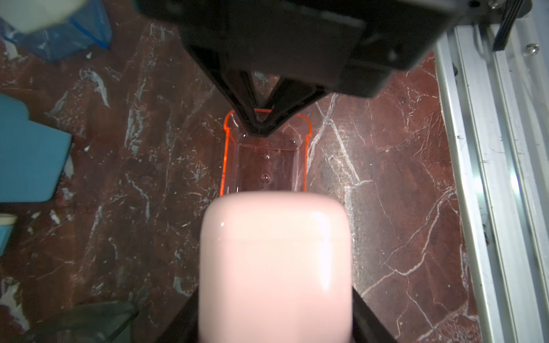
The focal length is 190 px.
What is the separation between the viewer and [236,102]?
0.105m

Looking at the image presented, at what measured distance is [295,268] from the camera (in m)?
0.061

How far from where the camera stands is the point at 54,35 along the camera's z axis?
141 millimetres

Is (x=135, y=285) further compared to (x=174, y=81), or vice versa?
(x=174, y=81)

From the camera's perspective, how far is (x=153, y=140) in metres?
0.152

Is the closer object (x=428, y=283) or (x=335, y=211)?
(x=335, y=211)

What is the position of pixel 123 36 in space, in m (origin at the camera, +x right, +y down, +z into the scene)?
(-0.129, -0.107, 0.164)

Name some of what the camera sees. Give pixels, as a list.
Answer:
- clear orange-edged tray (264, 166)

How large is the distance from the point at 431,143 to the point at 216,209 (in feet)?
0.591

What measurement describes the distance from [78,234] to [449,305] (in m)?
0.279

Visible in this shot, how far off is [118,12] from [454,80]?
29.9 centimetres

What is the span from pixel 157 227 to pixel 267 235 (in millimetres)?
119

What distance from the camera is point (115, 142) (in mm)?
151

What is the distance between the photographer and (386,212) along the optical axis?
15.0cm

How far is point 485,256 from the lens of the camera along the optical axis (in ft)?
0.483

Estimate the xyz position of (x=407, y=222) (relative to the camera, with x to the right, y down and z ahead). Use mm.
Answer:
(103, 38, 150)

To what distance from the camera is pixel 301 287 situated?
0.061 m
